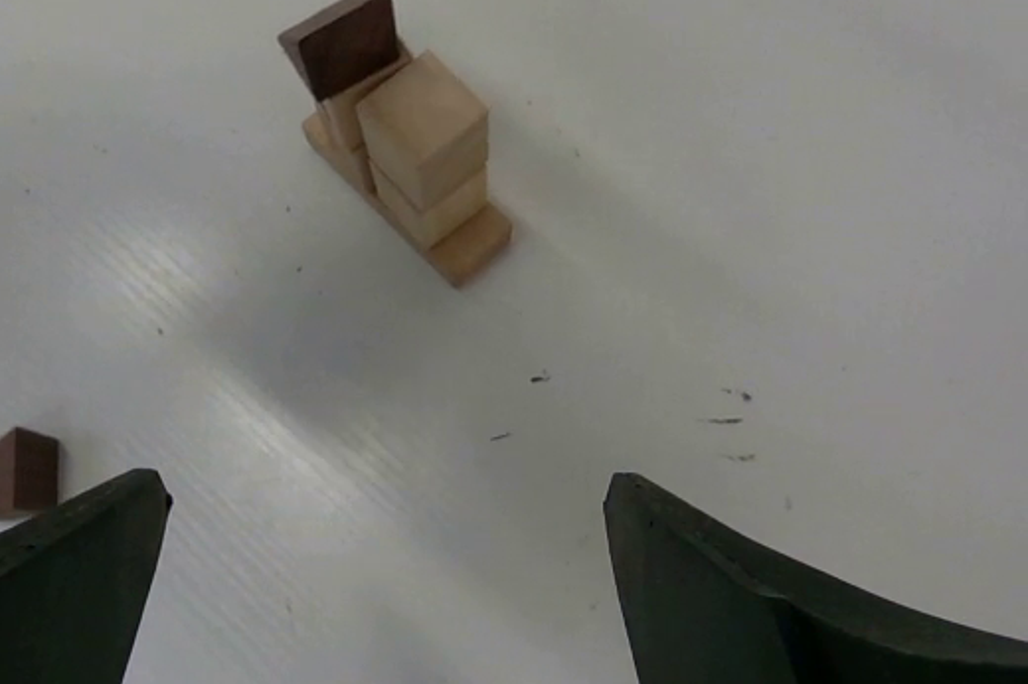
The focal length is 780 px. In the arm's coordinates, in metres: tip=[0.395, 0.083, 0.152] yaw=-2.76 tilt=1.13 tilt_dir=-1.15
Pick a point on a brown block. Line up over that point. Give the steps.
Brown block: at (344, 40)
Where the gripper would land: (432, 538)
Error right in the picture ≈ -0.016 m
Error up in the picture ≈ 0.134 m
Picture right, in the arm's axes = (cos(yaw), sin(yaw)) = (cos(-2.76), sin(-2.76)) = (-0.928, -0.372)
Picture up, in the arm's axes = (-sin(yaw), cos(yaw)) = (0.372, -0.928)
Move = error right × picture right + error up × picture up = -0.016 × (-0.928, -0.372) + 0.134 × (0.372, -0.928) = (0.065, -0.118) m
Target = tip + move = (0.395, 0.083) + (0.065, -0.118) = (0.460, -0.035) m
Length of the move = √(0.065² + (-0.118)²) = 0.135 m
Already lined up (within 0.02 m)? 0.135 ≥ 0.02, so no
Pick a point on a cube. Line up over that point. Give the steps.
Cube: at (424, 123)
Where the gripper would land: (432, 538)
Error right in the picture ≈ 0.004 m
Error up in the picture ≈ 0.118 m
Picture right, in the arm's axes = (cos(yaw), sin(yaw)) = (cos(-2.76), sin(-2.76)) = (-0.928, -0.372)
Picture up, in the arm's axes = (-sin(yaw), cos(yaw)) = (0.372, -0.928)
Move = error right × picture right + error up × picture up = 0.004 × (-0.928, -0.372) + 0.118 × (0.372, -0.928) = (0.040, -0.111) m
Target = tip + move = (0.395, 0.083) + (0.040, -0.111) = (0.435, -0.028) m
Length of the move = √(0.040² + (-0.111)²) = 0.118 m
Already lined up (within 0.02 m)? 0.118 ≥ 0.02, so no
